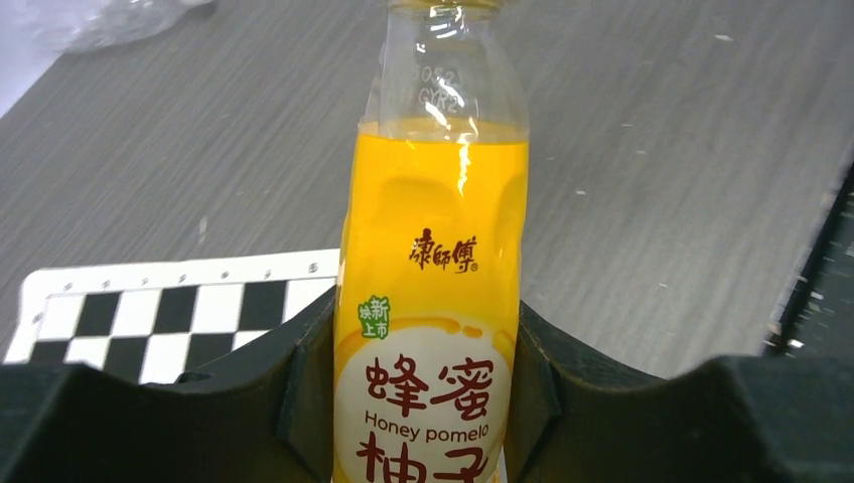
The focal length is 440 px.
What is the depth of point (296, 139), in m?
0.36
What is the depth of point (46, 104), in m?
0.46
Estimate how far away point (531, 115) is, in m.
0.32
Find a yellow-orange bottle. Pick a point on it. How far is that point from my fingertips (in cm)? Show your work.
Where the fingertips would meet: pixel (417, 296), depth ≈ 14.9 cm
Yellow-orange bottle: pixel (443, 231), depth ≈ 8.8 cm
Ahead = object depth - fingertip depth = 8.8 - 14.9 = -6.1 cm
Right of the fingertips ≈ 0.7 cm
Down from the fingertips ≈ -2.1 cm
Total distance = √(ahead² + right² + down²) = √((-6.1)² + 0.7² + (-2.1)²) = 6.5 cm
